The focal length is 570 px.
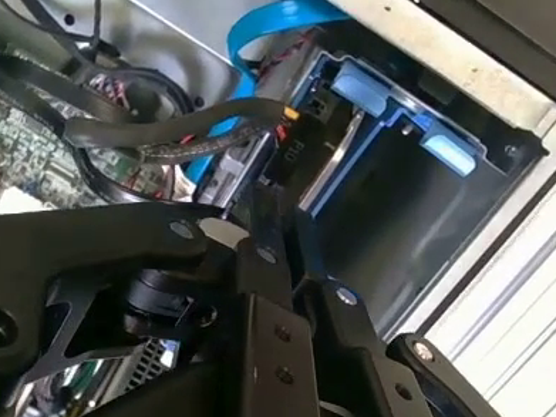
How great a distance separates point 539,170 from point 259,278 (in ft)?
0.306

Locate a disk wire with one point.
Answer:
(293, 151)

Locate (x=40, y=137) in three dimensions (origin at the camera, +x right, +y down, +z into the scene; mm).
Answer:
(-134, -40, 314)

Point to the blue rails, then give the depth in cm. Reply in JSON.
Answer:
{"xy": [369, 98], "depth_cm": 16.3}

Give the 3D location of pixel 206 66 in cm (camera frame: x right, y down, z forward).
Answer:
(-3.9, -7.7, 31.0)

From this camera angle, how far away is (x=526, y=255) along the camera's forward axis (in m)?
0.347

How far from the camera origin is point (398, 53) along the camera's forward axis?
0.165 metres

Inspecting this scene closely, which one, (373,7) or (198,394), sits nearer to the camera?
(198,394)

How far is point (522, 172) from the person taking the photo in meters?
0.165

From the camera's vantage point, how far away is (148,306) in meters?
0.105

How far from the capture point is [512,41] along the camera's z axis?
5.84 inches

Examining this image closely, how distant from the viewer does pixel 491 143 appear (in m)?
0.170

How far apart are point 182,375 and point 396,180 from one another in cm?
20.8

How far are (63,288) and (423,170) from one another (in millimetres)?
193

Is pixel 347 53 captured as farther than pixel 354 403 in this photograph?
Yes

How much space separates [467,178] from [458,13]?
0.236 feet

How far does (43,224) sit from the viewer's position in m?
0.092

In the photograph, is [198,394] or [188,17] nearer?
[198,394]

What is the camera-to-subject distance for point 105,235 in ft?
0.321
